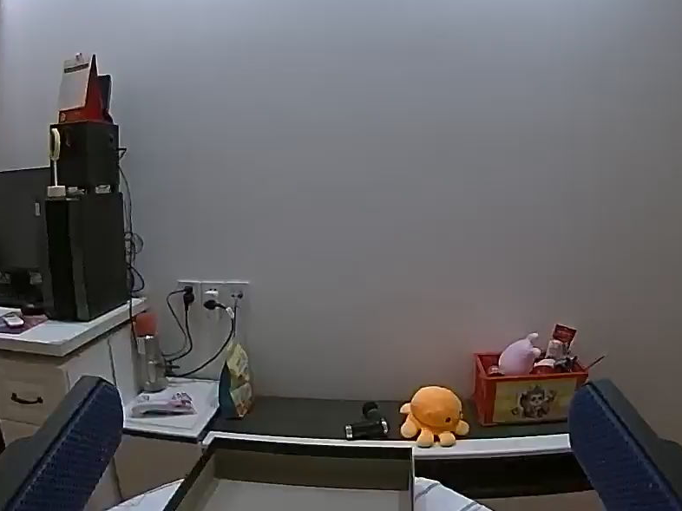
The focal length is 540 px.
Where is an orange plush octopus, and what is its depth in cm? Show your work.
Location: (431, 414)
Edges: (406, 417), (462, 415)
Span in the image = √((462 − 406)² + (417 − 415)²) = 56 px
Actual span ≈ 15.2 cm
Distance from the camera = focal length × actual span / span in the image = 540 × 15.2 / 56 = 146.6 cm
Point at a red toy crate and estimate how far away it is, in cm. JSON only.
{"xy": [537, 397], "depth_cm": 140.5}
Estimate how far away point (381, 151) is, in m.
1.595
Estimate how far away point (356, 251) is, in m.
1.626
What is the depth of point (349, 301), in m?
1.641
